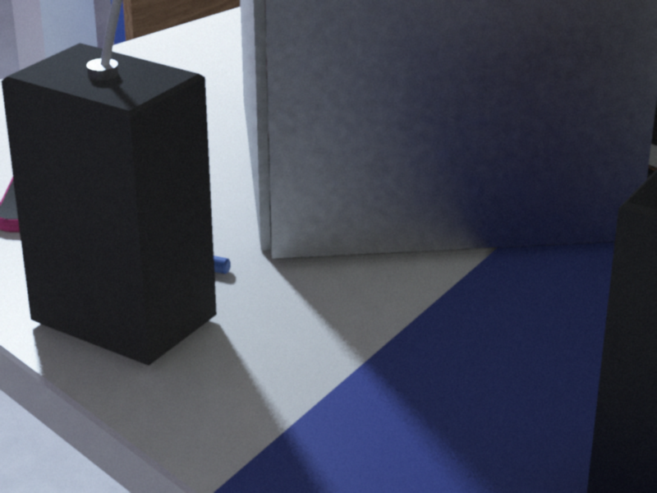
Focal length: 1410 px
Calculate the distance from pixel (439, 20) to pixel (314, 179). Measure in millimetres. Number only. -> 104
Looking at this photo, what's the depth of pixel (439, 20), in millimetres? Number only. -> 689
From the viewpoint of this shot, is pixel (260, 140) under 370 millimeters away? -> No
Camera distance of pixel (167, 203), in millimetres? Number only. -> 637
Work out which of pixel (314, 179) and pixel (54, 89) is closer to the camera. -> pixel (54, 89)
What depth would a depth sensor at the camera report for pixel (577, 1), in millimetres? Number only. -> 691
